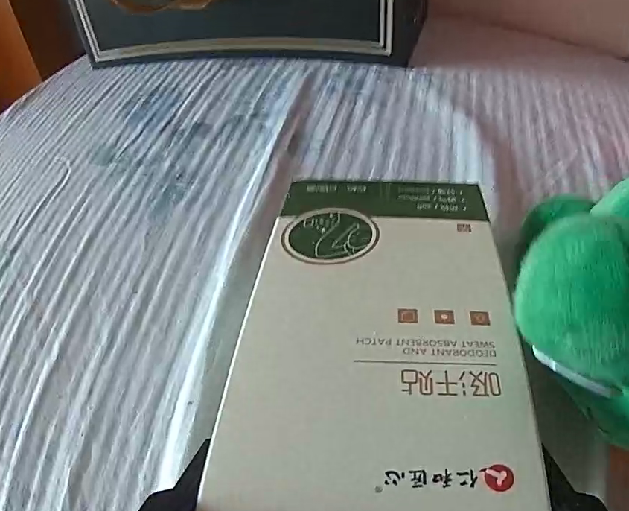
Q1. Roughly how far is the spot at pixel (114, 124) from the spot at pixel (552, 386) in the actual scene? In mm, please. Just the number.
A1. 293

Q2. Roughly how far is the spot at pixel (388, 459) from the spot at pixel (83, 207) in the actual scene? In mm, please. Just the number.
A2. 216

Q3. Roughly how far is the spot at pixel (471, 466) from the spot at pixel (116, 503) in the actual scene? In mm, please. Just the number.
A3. 124

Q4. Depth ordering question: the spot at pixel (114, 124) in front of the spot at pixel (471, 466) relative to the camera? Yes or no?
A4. No

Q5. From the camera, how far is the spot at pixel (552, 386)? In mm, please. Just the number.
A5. 141

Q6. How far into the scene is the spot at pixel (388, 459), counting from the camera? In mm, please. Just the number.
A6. 88

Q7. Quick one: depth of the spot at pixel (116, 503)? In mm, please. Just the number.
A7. 134

